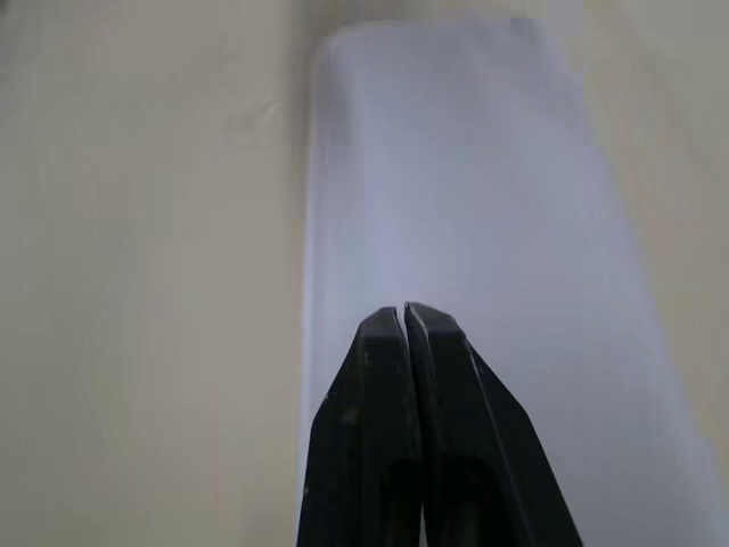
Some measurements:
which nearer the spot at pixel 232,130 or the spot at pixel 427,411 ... The spot at pixel 427,411.
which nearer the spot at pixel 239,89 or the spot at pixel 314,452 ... The spot at pixel 314,452.
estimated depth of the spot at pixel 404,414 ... 6.2 centimetres.
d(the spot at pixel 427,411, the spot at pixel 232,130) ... 15.0 centimetres.
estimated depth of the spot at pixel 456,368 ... 6.8 centimetres.
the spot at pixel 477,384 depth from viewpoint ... 6.6 centimetres.
